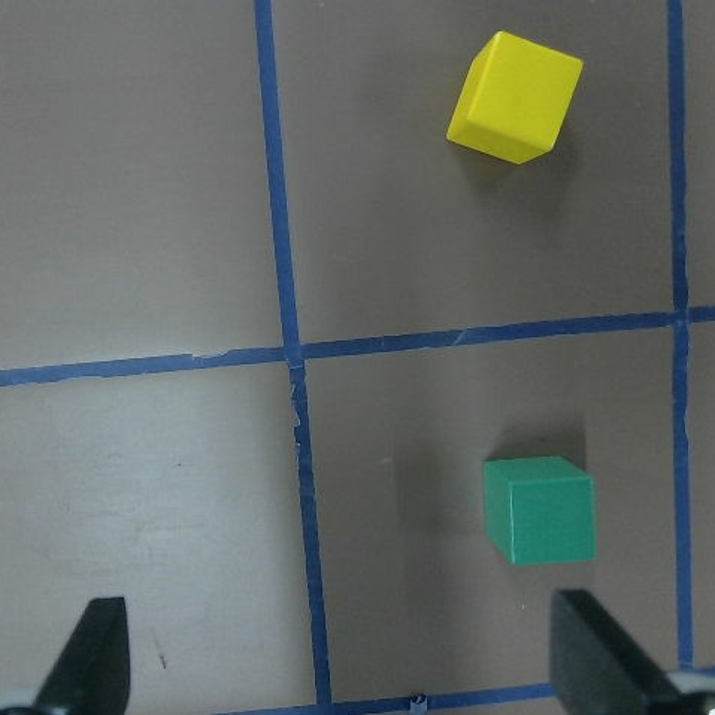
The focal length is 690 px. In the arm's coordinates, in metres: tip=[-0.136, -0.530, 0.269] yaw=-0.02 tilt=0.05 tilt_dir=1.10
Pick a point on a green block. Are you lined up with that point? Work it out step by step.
Green block: at (539, 499)
Going straight down, the gripper lands at: (294, 423)
Gap right in the picture ≈ 0.136 m
Gap up in the picture ≈ -0.039 m
Picture right, in the arm's axes = (cos(yaw), sin(yaw)) = (cos(-0.02), sin(-0.02)) = (1.000, -0.020)
Picture up, in the arm's axes = (-sin(yaw), cos(yaw)) = (0.020, 1.000)
Move = gap right × picture right + gap up × picture up = 0.136 × (1.000, -0.020) + (-0.039) × (0.020, 1.000) = (0.135, -0.042) m
Target = tip + move = (-0.136, -0.530) + (0.135, -0.042) = (-0.001, -0.572) m
Distance to move = √(0.135² + (-0.042)²) = 0.141 m
Lined up (within 0.02 m)? 0.141 ≥ 0.02, so no
